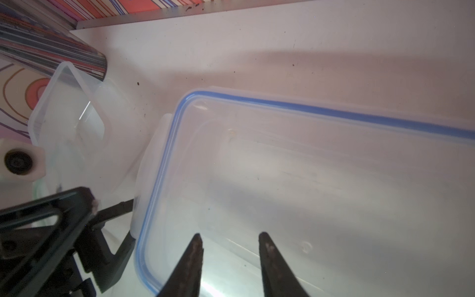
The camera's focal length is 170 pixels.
In this image, how far are the gripper's fingertips from the lid located at <355, 187> (inches)? Leave out the unit. Answer: 5
